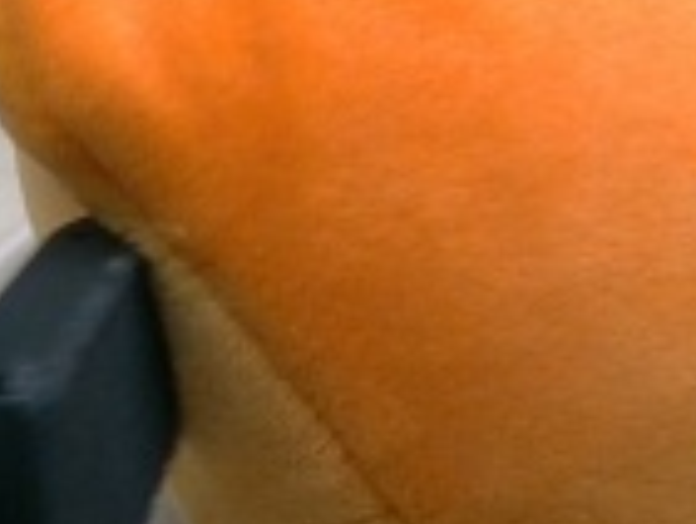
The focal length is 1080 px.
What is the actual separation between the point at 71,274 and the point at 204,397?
0.015m

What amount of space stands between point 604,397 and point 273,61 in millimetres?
34

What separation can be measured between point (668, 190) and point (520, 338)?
0.015m

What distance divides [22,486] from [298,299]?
2.3 cm

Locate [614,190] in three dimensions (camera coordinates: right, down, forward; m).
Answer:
(0.019, -0.005, 0.077)

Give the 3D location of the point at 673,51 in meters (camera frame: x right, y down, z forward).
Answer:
(0.025, -0.016, 0.079)

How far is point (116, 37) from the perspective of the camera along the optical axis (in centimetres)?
7.8

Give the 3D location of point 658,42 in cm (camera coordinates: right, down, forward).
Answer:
(2.3, -1.7, 7.9)

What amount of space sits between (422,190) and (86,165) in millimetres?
26

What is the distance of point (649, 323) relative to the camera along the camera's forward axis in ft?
0.253

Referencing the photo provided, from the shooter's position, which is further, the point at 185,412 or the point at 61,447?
the point at 185,412

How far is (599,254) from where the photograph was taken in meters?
0.076

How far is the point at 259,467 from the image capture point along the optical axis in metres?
0.085

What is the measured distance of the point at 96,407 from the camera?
7.2 centimetres

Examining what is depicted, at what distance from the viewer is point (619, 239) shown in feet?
0.251

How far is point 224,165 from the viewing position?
3.08 inches

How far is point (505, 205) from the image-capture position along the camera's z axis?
7.6 cm

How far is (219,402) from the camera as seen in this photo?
0.279 feet
